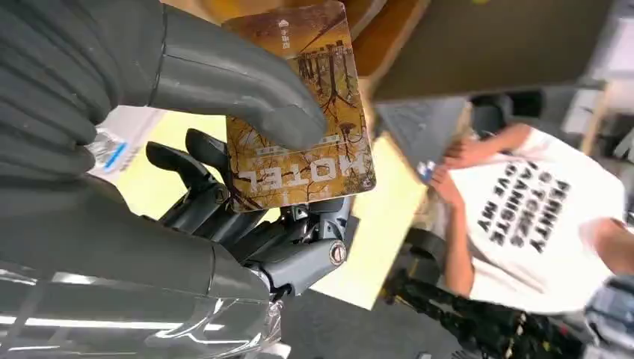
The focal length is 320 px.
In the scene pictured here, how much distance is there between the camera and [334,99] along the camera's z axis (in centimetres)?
12.6

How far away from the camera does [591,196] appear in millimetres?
827

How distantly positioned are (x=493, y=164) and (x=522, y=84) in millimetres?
685

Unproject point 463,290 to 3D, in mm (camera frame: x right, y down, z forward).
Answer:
(402, 300, 888)

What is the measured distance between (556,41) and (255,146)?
1.052 ft

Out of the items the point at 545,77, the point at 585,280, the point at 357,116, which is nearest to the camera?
the point at 357,116

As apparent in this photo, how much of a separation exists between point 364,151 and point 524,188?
36.35 inches

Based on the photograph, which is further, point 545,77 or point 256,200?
point 545,77

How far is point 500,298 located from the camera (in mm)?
855

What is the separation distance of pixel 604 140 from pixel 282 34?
3.560 meters

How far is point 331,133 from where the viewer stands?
127mm

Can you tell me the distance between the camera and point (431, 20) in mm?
447

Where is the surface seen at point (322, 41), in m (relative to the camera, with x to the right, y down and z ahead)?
(0.002, -0.056, 0.128)

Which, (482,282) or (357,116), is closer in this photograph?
(357,116)

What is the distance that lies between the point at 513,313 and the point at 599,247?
1361mm

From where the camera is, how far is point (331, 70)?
0.415 feet

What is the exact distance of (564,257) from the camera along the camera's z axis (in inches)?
31.74

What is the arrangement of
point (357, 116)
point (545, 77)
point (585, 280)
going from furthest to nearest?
1. point (585, 280)
2. point (545, 77)
3. point (357, 116)

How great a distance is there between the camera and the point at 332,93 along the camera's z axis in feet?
0.413

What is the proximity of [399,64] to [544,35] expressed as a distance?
0.176 metres

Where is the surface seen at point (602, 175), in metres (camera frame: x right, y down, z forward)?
(0.753, -0.017, 0.846)

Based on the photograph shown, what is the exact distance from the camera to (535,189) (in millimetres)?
864

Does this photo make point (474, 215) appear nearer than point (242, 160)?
No
